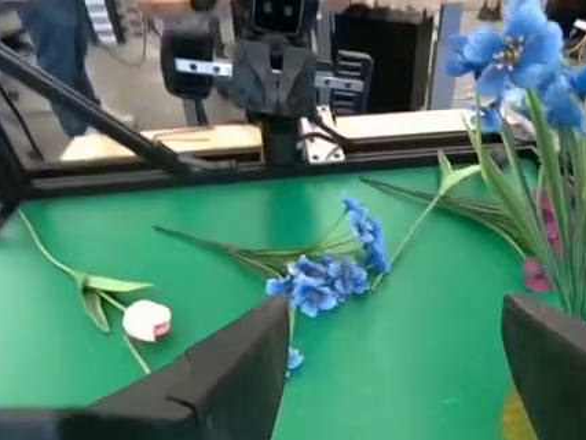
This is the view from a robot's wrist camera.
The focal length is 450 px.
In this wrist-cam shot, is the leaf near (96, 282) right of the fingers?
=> no
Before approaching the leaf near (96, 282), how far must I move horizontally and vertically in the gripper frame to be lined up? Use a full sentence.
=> The alignment correction needed for the leaf near (96, 282) in the gripper frame is 26.5 cm left and 13.9 cm down.
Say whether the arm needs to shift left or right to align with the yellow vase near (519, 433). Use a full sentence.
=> To grasp the yellow vase near (519, 433), the jaws have to slide right.
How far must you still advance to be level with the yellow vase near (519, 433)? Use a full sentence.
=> The remaining forward travel before the fingers are even with the yellow vase near (519, 433) is 15.7 cm.
